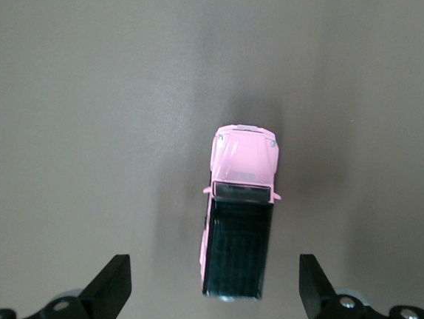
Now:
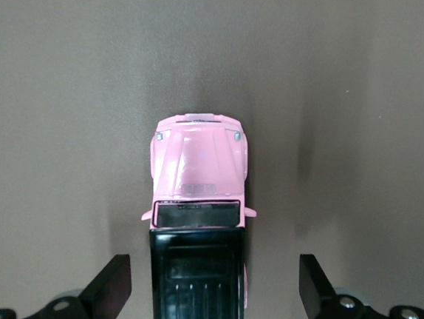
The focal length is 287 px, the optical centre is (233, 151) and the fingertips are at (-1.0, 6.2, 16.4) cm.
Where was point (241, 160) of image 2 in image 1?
[274, 160]
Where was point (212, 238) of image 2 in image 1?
[251, 209]
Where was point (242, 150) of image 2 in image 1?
[275, 154]
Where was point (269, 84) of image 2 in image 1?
[296, 109]
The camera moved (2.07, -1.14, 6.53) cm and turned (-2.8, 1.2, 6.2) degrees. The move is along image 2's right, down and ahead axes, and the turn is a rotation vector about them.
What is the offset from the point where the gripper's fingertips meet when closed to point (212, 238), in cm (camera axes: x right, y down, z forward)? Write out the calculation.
In image 1: (251, 209)
Lens distortion: small
With the camera's turn undone = (251, 209) rotated by (2.8, -1.2, -6.2) degrees = (250, 193)
Parallax in y = 193 - 238 = -45 px
Pixels from centre = 193 - 151 = 42 px
Depth = (focal length * move down - pixels from centre * move ahead) / parallax = (287 * (-1.14) - 42 * 6.53) / (-45) = (-327.18 - 274.26) / (-45) = -601.44 / (-45) = 13.4 cm
Right of the camera = (x - centre x) * depth / focal length = (212 - 233) * 13.4 / 287 = -1.0 cm
Down from the camera = (y - centre y) * depth / focal length = (238 - 151) * 13.4 / 287 = 4.1 cm
From the fingertips = (right, down, depth) - fingertips = (-1.0, 4.1, 13.4) - (-1.0, 6.2, 16.4) = (0.0, -2.1, -3.0) cm
Between the fingers? no
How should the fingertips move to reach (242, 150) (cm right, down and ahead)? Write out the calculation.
In image 1: (275, 154)
Lens distortion: small
With the camera's turn undone = (275, 154) rotated by (2.8, -1.2, -6.2) degrees = (268, 136)
Parallax in x = 268 - 242 = 26 px
Pixels from centre = 268 - 233 = 35 px
Depth = (focal length * move right - pixels from centre * move ahead) / parallax = (287 * 2.07 - 35 * 6.53) / 26 = (594.09 - 228.55) / 26 = 365.54 / 26 = 14.1 cm
Right of the camera = (x - centre x) * depth / focal length = (242 - 233) * 14.1 / 287 = 0.4 cm
Down from the camera = (y - centre y) * depth / focal length = (150 - 151) * 14.1 / 287 = 0.0 cm
From the fingertips = (right, down, depth) - fingertips = (0.4, 0.0, 14.1) - (-1.0, 6.2, 16.4) = (1.4, -6.2, -2.3) cm
Between the fingers? no
